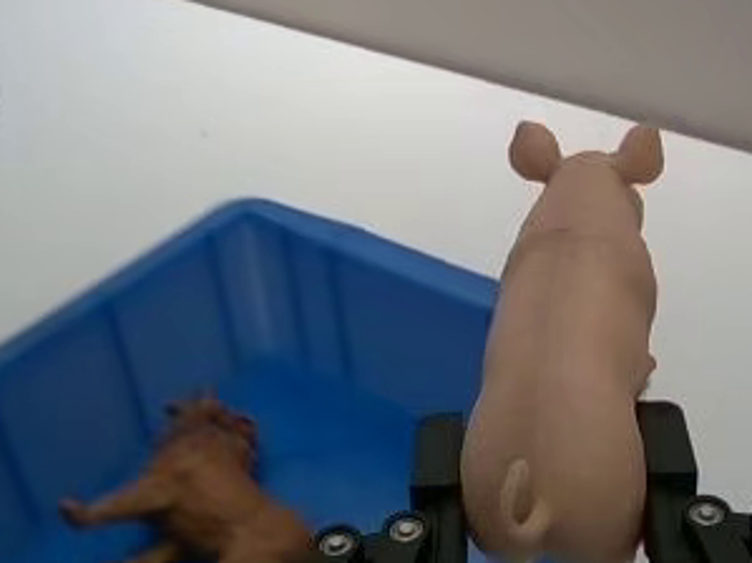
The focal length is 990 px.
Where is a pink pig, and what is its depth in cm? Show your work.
Position in the image: (552, 471)
Edges: (483, 372), (646, 380)
Size in the image = √((646 − 483)² + (380 − 372)²) = 163 px
Real size ≈ 2.6 cm
Depth = focal length × real size ÷ size in the image = 990 × 2.6 ÷ 163 = 15.8 cm
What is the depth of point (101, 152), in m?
0.553
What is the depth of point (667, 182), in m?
0.520
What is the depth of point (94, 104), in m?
0.597
